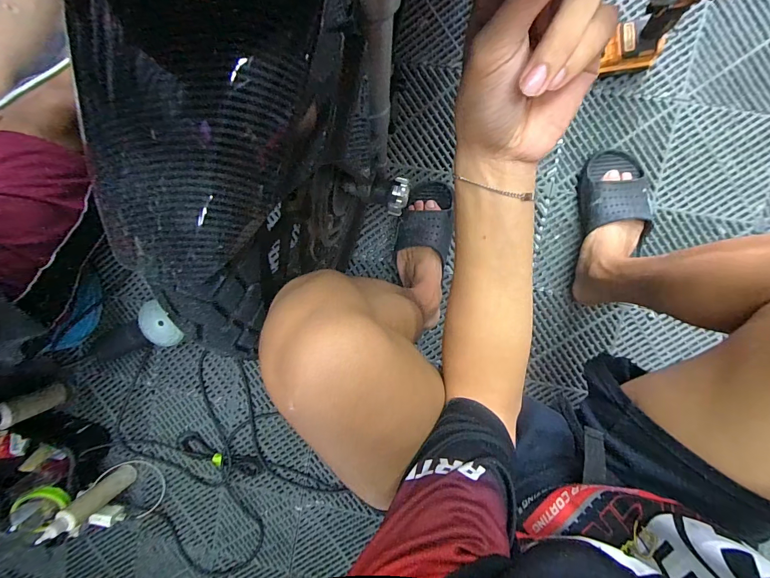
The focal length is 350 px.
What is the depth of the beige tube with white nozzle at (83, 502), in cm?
75.7
